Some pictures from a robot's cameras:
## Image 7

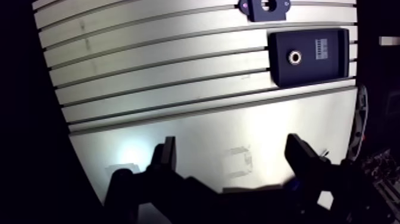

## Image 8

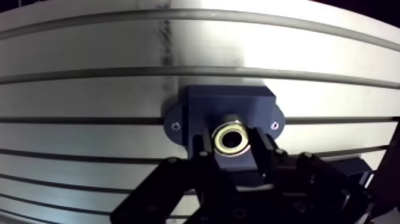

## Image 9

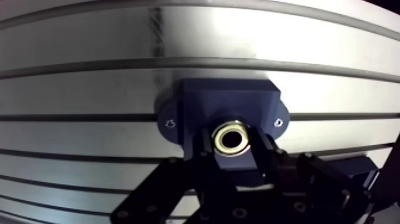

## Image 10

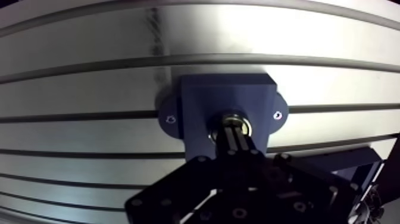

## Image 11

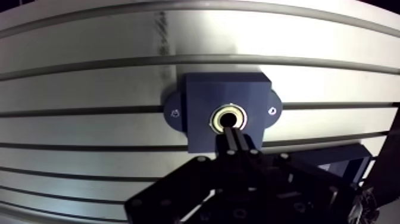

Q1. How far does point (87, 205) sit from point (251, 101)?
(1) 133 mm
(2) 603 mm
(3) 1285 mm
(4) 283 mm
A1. 4

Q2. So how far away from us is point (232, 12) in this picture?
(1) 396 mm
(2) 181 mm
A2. 2

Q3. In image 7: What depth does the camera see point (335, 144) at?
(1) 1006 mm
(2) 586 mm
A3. 2

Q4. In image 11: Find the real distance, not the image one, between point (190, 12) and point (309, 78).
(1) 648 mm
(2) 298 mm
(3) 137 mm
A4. 3

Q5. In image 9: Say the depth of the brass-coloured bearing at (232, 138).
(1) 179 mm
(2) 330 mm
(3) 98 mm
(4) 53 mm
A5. 1

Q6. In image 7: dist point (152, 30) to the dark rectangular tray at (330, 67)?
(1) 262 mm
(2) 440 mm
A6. 2

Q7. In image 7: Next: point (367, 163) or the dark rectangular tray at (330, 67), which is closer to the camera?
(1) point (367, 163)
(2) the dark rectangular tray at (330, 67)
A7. 2

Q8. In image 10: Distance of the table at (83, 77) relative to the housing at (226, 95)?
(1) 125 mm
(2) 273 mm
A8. 1

